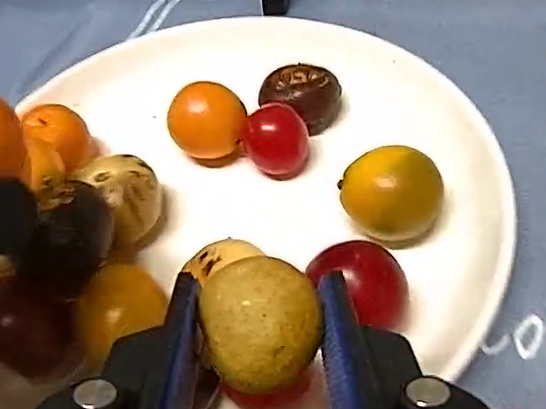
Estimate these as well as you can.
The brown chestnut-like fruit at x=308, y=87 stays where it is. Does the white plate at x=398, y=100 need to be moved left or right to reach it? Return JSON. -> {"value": "left"}
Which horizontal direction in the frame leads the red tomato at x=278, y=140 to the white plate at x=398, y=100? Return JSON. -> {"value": "right"}
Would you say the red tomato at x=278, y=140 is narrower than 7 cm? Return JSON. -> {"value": true}
